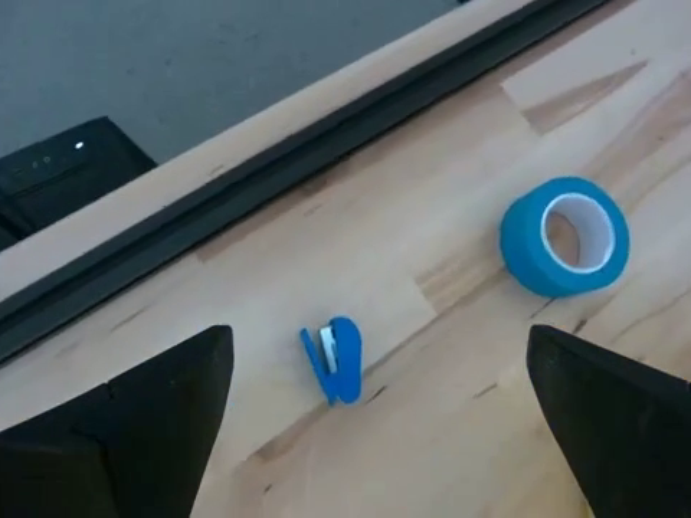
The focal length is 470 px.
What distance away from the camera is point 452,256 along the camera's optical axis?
24.9cm

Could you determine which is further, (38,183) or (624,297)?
(38,183)

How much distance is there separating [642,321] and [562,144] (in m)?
0.112

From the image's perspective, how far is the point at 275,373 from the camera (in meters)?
0.219

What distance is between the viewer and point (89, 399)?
0.068m

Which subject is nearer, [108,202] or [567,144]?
[108,202]

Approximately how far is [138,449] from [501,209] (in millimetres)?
234

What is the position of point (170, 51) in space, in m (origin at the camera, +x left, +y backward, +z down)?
(0.431, -1.144, -0.513)

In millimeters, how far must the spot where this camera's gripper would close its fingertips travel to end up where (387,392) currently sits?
127

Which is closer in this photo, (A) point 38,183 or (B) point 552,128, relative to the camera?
(B) point 552,128

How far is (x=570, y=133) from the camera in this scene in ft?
0.919

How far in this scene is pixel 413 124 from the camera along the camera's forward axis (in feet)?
0.859

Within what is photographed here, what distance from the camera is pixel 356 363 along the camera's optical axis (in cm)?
21.1

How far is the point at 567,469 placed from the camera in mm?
236

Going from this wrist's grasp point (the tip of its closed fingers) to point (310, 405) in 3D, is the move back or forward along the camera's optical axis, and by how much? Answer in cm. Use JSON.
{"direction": "forward", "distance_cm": 11.0}

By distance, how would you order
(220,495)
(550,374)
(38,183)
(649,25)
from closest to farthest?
(550,374)
(220,495)
(649,25)
(38,183)

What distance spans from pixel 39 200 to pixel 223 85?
2.391 feet

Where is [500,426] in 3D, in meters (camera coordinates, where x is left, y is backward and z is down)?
(-0.078, -0.234, 0.085)

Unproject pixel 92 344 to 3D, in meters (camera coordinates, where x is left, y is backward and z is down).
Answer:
(0.114, -0.207, 0.039)

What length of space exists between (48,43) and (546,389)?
1.352 metres

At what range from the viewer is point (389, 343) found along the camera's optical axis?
233 millimetres

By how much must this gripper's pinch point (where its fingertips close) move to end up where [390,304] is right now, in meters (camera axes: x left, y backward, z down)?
(-0.014, -0.128, 0.003)

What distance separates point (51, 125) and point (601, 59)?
1.145 meters

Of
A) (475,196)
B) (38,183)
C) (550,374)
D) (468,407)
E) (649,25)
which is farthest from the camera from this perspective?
(38,183)

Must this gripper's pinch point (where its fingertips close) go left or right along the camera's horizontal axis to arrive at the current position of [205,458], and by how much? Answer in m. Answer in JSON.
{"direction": "left", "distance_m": 0.037}

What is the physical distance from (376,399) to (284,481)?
5.6cm

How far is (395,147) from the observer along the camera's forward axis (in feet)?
0.841
